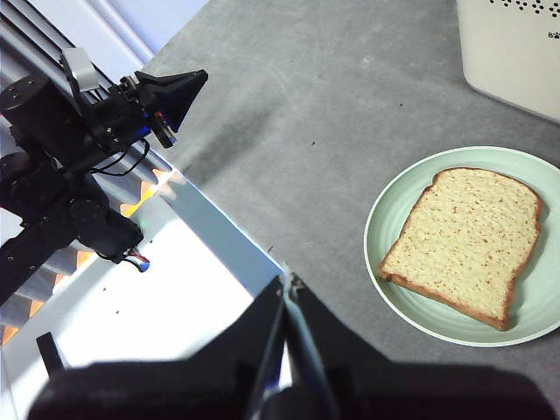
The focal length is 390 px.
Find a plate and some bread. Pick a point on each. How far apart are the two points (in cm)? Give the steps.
Plate: at (535, 308), depth ≈ 33.8 cm
Bread: at (461, 249), depth ≈ 36.2 cm
Gap in the image plane ≈ 7.1 cm
Depth gap = 36.2 - 33.8 = 2.4 cm
Straight-line distance = sqrt(gap in the image plane^2 + depth gap^2) = sqrt(7.1^2 + 2.4^2) = 7.5 cm
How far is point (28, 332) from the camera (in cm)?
57.7
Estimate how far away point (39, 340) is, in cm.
55.9
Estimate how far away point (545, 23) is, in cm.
30.8
